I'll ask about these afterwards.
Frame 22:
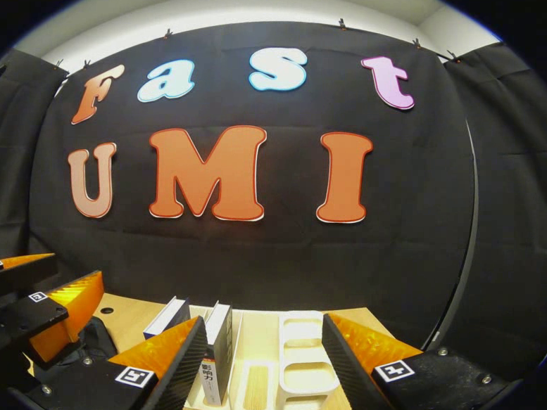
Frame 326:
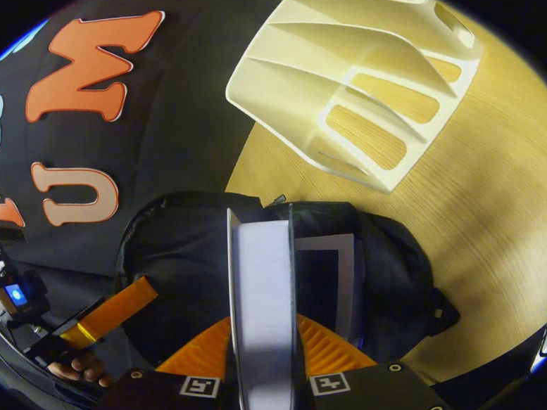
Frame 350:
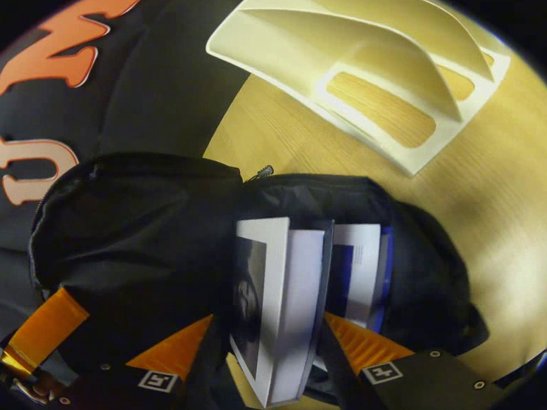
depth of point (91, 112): 0.34 meters
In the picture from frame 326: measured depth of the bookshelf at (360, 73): 0.30 meters
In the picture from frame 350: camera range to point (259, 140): 0.38 meters
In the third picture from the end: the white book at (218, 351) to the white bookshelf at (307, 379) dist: 0.15 meters
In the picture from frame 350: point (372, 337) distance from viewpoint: 0.09 meters
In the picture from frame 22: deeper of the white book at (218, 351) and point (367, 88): Point (367, 88)
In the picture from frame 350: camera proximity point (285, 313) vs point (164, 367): Point (164, 367)
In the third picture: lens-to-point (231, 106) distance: 0.52 meters
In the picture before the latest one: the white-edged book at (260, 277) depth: 0.12 meters
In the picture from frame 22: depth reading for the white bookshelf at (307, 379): 0.24 meters
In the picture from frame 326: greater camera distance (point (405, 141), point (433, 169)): Point (405, 141)
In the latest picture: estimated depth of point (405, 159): 0.17 meters
